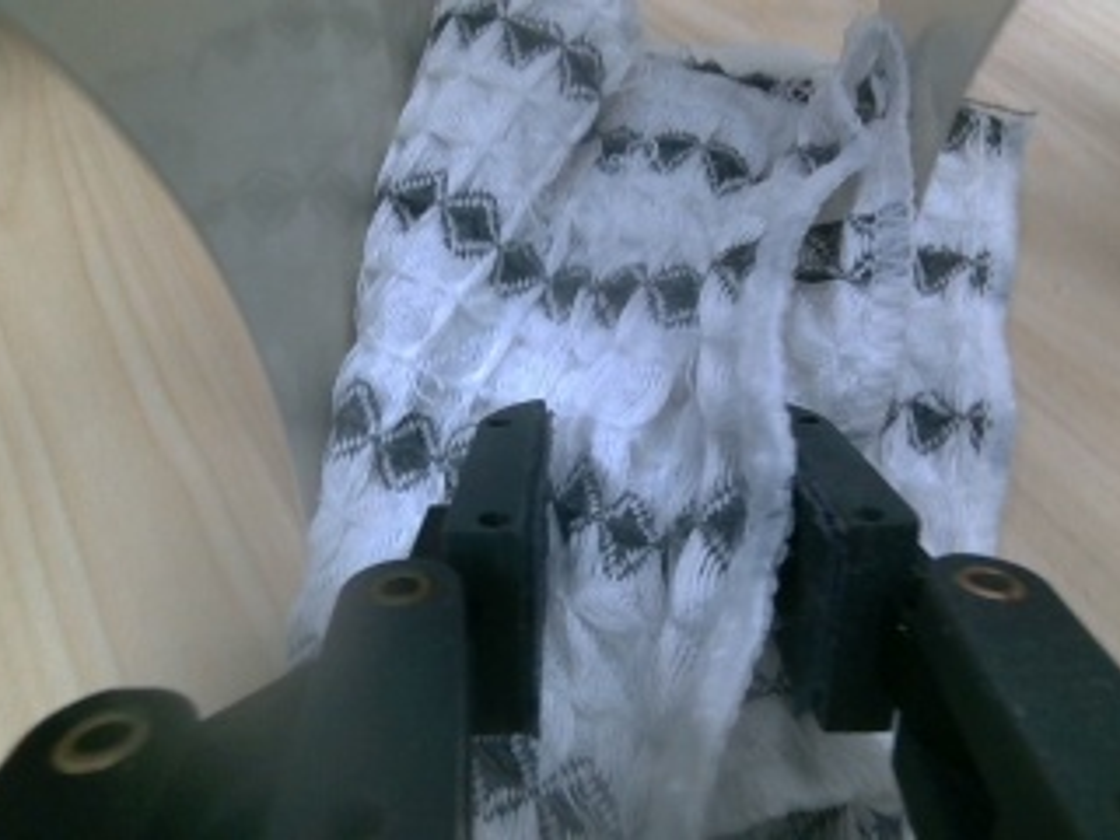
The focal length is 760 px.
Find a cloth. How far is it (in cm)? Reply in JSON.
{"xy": [656, 260], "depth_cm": 13.0}
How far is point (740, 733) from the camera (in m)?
0.085
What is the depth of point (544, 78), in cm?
13.9
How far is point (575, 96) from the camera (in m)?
0.140
